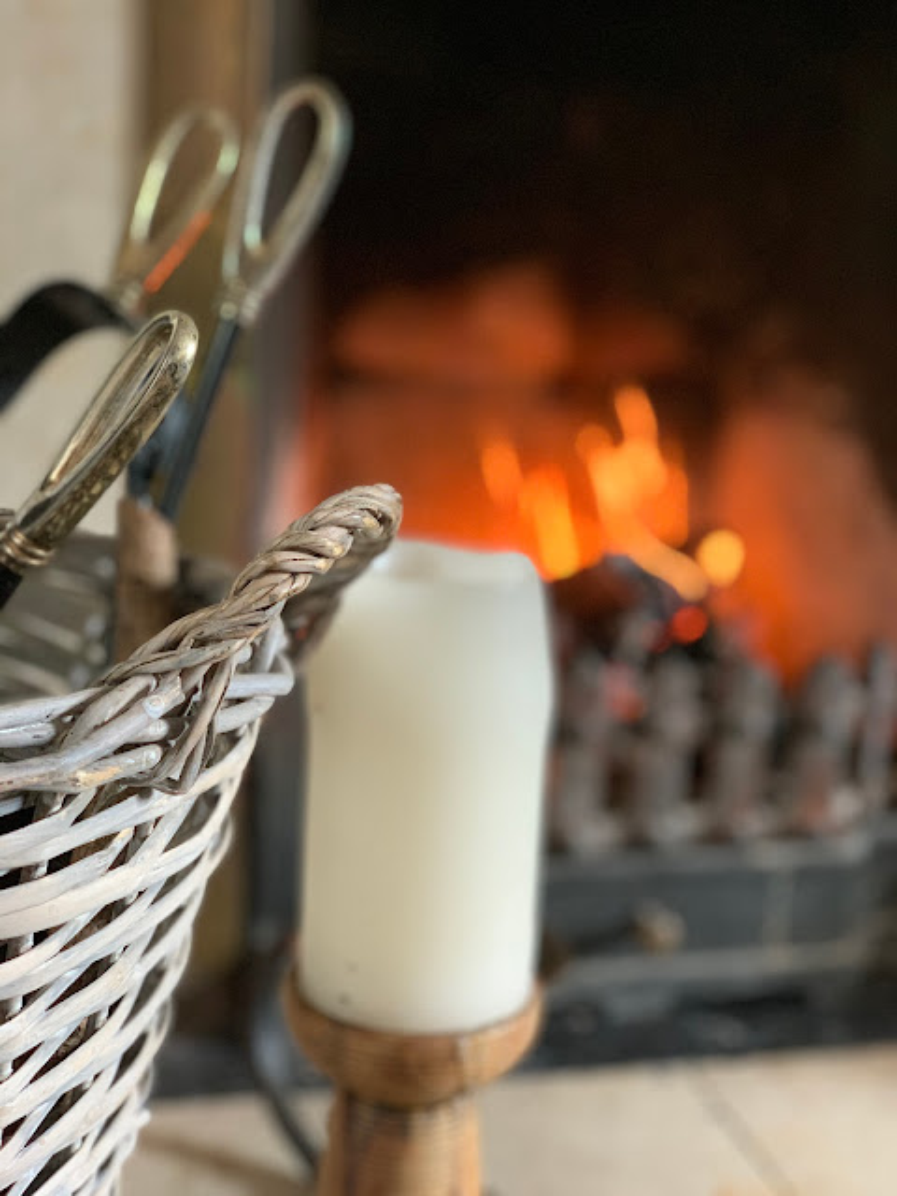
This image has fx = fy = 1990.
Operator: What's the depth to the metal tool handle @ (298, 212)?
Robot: Looks like 66.8 centimetres.
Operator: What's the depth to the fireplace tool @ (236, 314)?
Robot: Looks like 66.5 centimetres.
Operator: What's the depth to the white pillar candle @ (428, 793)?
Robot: Looks like 63.5 centimetres.
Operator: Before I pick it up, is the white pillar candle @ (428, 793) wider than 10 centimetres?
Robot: nope
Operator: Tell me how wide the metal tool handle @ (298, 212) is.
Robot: Best guess: 3.1 centimetres.
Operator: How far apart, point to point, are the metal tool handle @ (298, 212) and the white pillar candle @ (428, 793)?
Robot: Around 20.0 centimetres, point to point.
